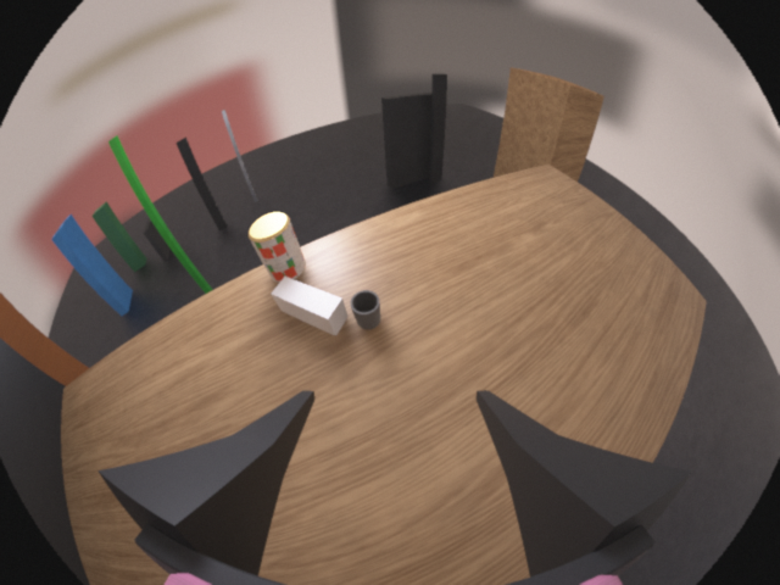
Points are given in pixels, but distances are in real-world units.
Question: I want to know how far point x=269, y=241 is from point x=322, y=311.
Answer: 0.140 m

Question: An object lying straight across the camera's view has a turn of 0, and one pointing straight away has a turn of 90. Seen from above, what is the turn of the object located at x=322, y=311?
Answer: 25 degrees

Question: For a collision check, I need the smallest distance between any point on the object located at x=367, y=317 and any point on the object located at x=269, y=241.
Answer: 0.140 m

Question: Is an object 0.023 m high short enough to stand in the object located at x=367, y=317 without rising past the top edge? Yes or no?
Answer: yes

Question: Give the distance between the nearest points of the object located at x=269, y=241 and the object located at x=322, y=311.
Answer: 0.029 m

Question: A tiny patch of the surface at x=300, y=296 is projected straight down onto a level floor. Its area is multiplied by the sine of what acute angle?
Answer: 90 degrees

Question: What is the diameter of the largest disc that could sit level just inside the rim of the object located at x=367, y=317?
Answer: 0.035 m

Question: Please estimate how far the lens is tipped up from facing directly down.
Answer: 37 degrees

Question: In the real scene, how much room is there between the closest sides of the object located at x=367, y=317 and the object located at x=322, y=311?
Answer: 0.012 m

